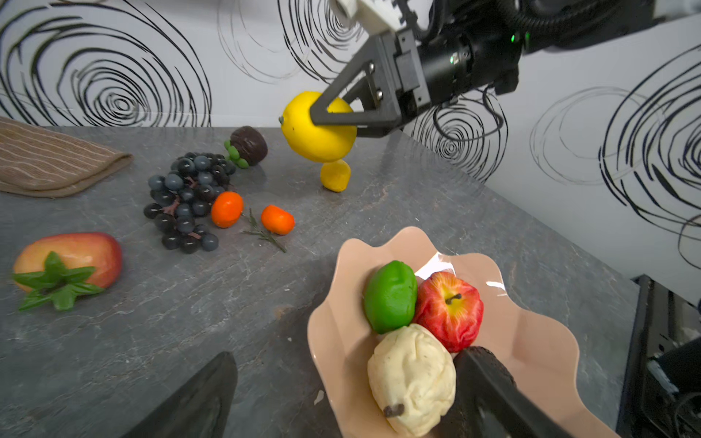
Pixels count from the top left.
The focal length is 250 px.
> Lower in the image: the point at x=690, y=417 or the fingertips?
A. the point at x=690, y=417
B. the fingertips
A
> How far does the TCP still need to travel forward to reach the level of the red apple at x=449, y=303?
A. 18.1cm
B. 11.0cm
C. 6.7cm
B
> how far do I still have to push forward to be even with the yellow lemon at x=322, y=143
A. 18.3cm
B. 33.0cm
A
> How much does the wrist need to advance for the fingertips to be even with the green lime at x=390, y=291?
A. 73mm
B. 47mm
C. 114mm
C
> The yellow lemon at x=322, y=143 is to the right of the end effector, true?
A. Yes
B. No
B
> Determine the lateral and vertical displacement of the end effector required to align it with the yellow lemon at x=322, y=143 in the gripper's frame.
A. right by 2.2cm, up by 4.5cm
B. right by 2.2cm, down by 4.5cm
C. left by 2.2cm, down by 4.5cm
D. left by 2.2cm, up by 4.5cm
D
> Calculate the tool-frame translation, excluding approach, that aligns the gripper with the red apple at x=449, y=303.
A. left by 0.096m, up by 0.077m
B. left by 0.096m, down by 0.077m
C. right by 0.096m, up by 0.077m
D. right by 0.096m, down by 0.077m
D
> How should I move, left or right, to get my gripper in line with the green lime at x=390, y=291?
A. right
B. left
A
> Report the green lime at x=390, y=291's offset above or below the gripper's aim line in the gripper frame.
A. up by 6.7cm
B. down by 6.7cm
B
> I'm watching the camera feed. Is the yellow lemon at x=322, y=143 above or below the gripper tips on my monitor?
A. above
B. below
A
